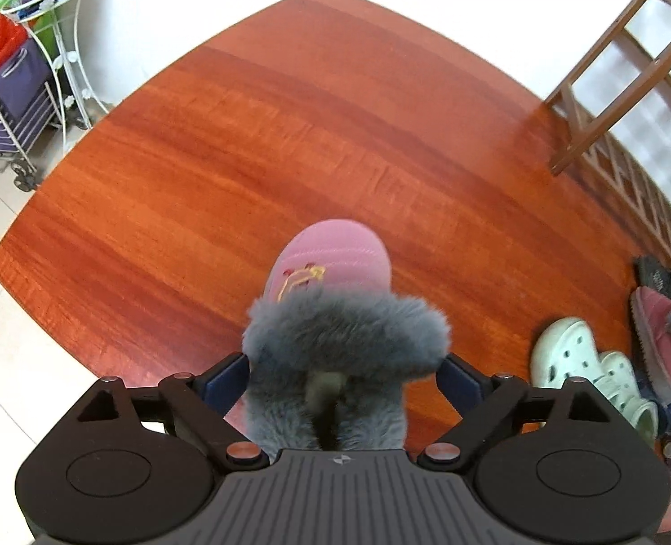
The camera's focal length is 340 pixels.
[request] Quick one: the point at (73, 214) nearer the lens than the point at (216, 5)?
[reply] yes
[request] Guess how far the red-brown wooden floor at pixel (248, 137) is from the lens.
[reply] about 28.1 centimeters
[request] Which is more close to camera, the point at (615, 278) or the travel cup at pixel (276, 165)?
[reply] not found
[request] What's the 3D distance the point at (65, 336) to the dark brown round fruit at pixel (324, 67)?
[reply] not in this picture
